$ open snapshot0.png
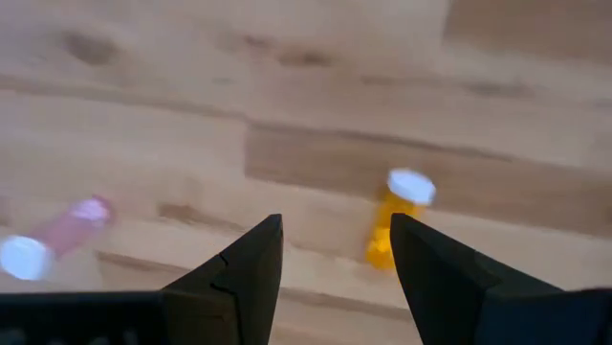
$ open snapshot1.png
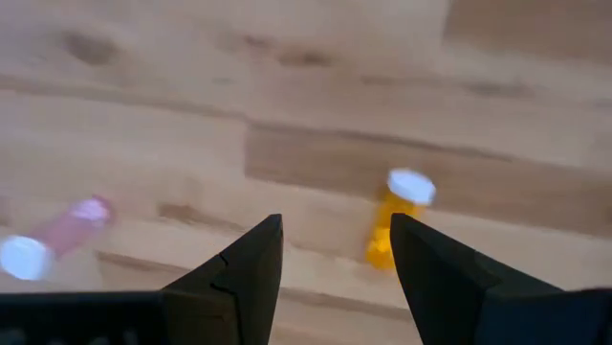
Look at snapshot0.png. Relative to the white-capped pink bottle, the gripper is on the right.
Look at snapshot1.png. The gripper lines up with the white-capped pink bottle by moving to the left.
